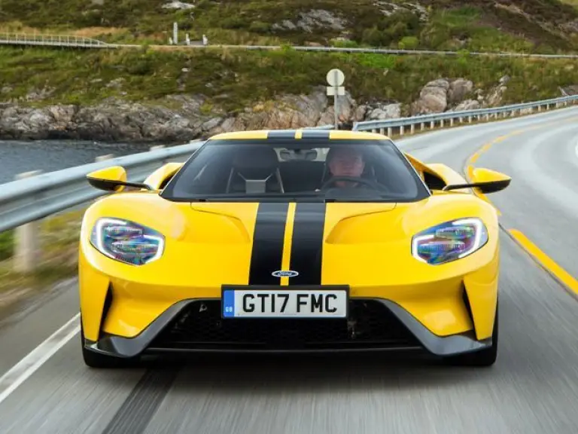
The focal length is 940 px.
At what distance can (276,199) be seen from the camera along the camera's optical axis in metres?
4.81

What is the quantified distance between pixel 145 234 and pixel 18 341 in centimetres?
133

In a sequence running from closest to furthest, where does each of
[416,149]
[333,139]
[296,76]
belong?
[333,139]
[416,149]
[296,76]

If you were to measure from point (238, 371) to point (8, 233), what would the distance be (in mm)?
6082

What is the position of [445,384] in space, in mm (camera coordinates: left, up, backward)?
(-697, -744, -4176)

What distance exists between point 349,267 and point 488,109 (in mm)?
43723

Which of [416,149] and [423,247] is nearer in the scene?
[423,247]

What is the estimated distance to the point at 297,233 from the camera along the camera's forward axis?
427cm

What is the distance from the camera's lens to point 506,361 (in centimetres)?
461

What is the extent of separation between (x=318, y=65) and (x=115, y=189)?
2869 inches

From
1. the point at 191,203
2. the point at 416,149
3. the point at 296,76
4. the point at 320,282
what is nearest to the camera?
the point at 320,282

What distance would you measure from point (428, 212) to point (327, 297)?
2.75 ft

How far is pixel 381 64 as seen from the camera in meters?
78.4

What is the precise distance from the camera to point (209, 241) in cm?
421

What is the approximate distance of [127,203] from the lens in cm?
467

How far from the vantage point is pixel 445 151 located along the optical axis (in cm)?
2502

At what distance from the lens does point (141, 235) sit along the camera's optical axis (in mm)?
4324

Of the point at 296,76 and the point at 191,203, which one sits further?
the point at 296,76

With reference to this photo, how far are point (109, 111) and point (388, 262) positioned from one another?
68379mm

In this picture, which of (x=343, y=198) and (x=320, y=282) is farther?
(x=343, y=198)

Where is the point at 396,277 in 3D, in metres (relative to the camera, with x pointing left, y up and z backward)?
(-0.46, -0.26, -4.05)

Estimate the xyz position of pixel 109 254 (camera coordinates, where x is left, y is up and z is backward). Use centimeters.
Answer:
(82, -17, -428)

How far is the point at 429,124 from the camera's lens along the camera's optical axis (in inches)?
1617
